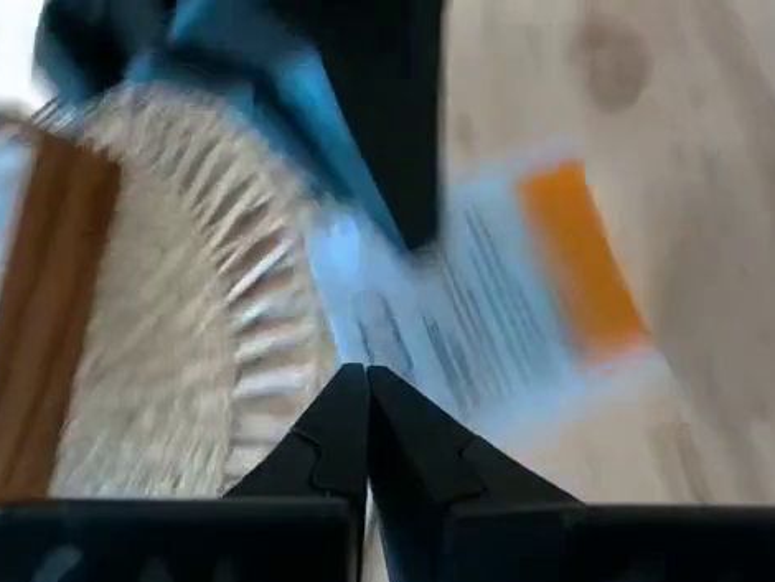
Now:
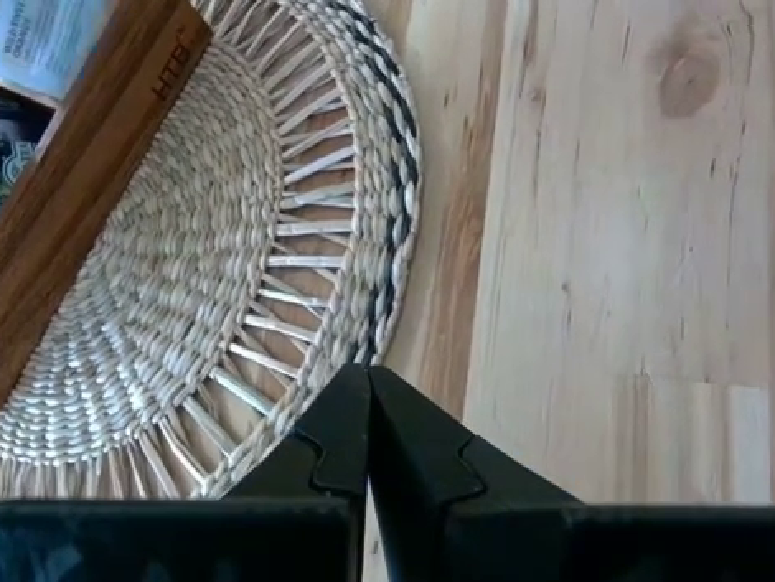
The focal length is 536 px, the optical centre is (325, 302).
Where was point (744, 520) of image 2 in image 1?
on the gripper
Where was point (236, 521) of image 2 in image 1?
on the gripper
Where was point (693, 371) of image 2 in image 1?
[740, 410]
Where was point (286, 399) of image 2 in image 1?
hidden
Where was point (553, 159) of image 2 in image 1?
[498, 196]
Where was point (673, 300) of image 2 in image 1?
[686, 328]
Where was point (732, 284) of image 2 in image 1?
[751, 290]
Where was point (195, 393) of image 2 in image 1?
hidden
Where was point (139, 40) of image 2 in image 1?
[49, 196]
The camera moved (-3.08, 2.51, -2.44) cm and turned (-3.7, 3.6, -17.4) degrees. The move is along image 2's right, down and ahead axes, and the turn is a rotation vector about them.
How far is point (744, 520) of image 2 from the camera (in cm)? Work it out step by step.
Match in image 1: it moves with the camera, so can't triangulate
Depth by eye: about 3.5 cm
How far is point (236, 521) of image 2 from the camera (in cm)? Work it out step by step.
Match in image 1: it moves with the camera, so can't triangulate
Depth by eye: about 3.4 cm
